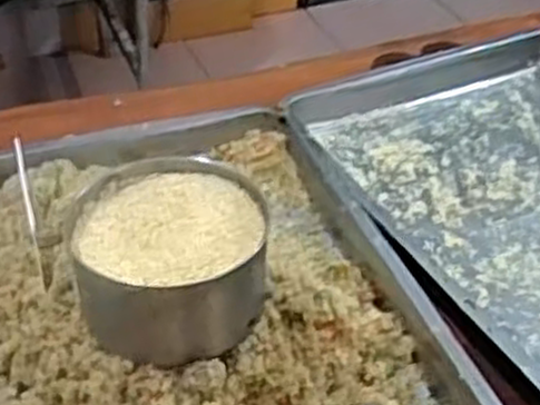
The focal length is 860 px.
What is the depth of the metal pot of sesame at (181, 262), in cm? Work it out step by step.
Edge pixels: (168, 157), (168, 368)
True size ≈ 15.1 cm
Apparent size = 368 − 157 = 211 px
Distance from the camera = focal length × true size ÷ apparent size = 860 × 15.1 ÷ 211 = 61.5 cm
